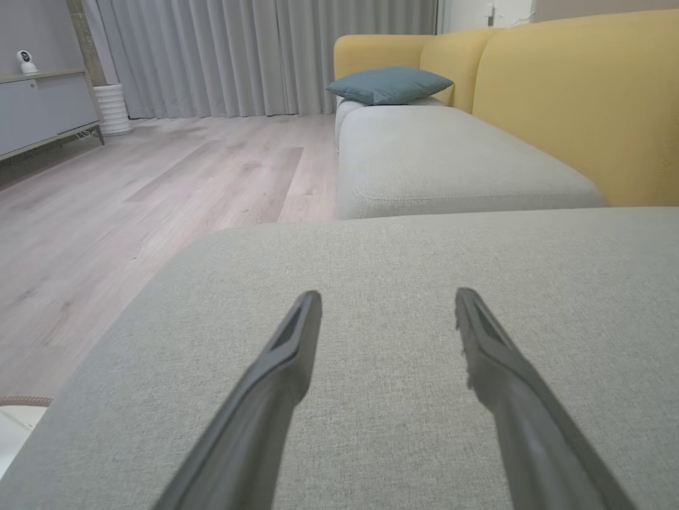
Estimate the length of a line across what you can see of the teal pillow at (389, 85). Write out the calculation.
True span ≈ 64.8 cm
Edge pixels: (327, 87), (452, 83)
Span in the image = √((452 - 327)² + (87 - 83)²) = 125 px
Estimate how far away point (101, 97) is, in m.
2.537
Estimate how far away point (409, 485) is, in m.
0.198
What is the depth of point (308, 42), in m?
3.186
